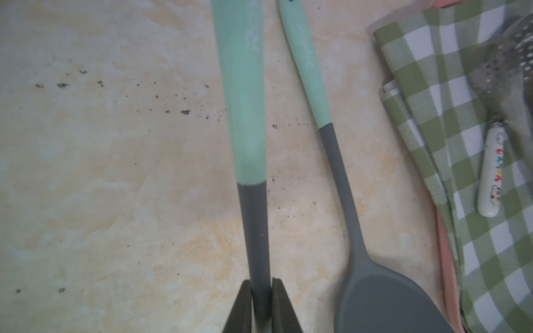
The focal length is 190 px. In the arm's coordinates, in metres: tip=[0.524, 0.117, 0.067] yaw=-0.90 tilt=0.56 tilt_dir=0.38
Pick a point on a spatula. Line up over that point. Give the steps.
Spatula: at (384, 303)
Spot straight below the gripper: (264, 283)
Gap right in the image ≈ 0.110 m
Gap up in the image ≈ -0.041 m
Image right, in the arm's axes = (cos(yaw), sin(yaw)) = (cos(-0.90), sin(-0.90)) = (0.622, -0.783)
Image up, in the arm's axes = (-sin(yaw), cos(yaw)) = (0.783, 0.622)
Move = gap right · image right + gap up · image up = 0.110 · (0.622, -0.783) + (-0.041) · (0.783, 0.622) = (0.036, -0.112) m
Target = tip + move = (0.524, 0.117) + (0.036, -0.112) = (0.560, 0.005) m
Length of the move = √(0.036² + (-0.112)²) = 0.118 m
Already lined up (within 0.02 m)? 0.118 ≥ 0.02, so no
